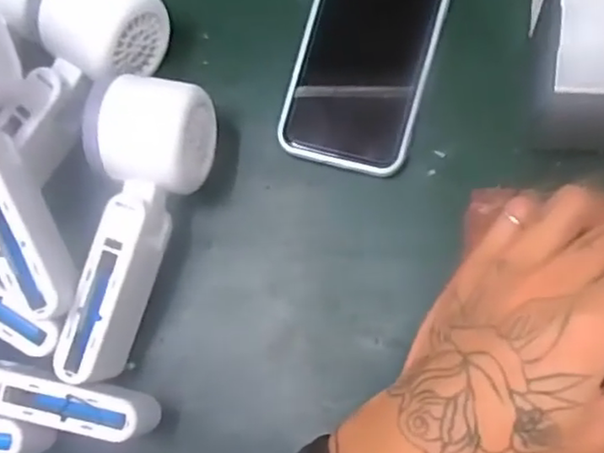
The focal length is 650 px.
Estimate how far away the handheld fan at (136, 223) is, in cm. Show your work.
Endpoints: (158, 78), (118, 376)
Physical span ~ 16.2 cm
Apparent span = sqrt((158 - 118)**2 + (376 - 78)**2) = 301 px
Depth = focal length * physical span / apparent span = 650 * 16.2 / 301 = 35.0 cm
